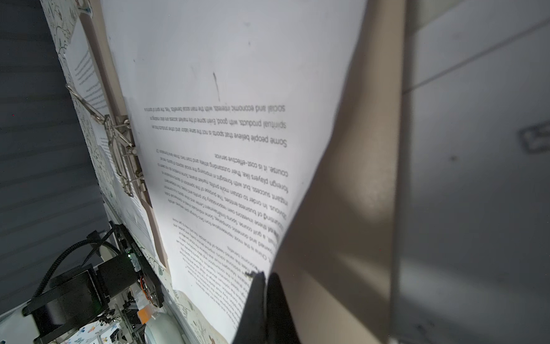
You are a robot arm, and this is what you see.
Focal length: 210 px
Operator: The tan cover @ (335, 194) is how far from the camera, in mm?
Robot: 76 millimeters.
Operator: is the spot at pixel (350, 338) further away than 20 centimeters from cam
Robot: No.
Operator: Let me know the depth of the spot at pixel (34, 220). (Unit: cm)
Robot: 52.1 centimeters.
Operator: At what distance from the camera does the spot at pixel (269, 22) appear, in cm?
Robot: 6.9 centimeters.
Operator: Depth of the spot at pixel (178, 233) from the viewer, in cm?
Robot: 20.5 centimeters.
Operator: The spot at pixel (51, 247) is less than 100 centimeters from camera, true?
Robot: Yes.
